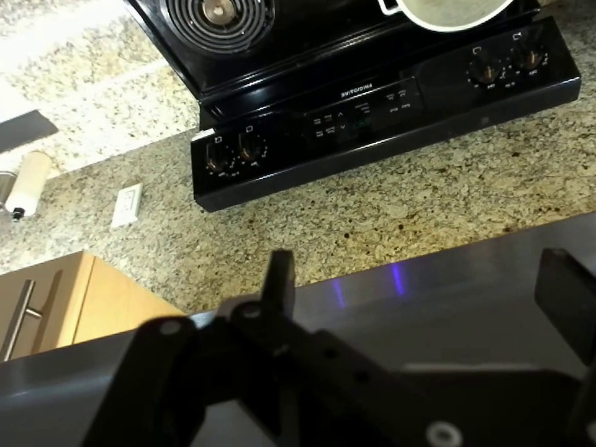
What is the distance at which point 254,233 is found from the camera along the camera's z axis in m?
0.94

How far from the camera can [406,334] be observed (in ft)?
0.92

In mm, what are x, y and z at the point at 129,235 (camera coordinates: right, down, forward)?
(-387, 28, 1089)

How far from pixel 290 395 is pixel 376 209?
0.79 meters

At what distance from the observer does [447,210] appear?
804 mm

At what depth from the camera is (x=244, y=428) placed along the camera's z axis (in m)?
0.35

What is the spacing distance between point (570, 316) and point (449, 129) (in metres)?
0.76

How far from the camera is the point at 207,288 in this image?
0.91m

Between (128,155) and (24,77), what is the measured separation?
28.6 cm

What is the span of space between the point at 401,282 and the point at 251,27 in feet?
2.70

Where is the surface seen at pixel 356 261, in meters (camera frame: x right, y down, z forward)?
(0.105, 0.069, 0.816)

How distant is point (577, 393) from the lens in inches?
3.36

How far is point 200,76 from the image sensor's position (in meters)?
1.05

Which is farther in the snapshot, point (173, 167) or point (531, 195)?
point (173, 167)

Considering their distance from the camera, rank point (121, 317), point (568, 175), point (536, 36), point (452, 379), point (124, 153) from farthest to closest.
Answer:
point (124, 153) > point (536, 36) > point (568, 175) > point (121, 317) > point (452, 379)

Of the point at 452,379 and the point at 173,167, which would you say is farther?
the point at 173,167

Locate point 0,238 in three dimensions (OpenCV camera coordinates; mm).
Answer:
(-779, 41, 1268)

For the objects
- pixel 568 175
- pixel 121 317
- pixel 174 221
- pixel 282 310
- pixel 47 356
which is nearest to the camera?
pixel 282 310

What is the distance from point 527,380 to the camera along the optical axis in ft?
0.30

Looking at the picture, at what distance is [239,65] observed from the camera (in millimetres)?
1030

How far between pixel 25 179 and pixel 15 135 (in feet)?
0.54

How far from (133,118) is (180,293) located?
1.731 feet

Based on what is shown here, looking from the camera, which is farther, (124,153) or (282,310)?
(124,153)
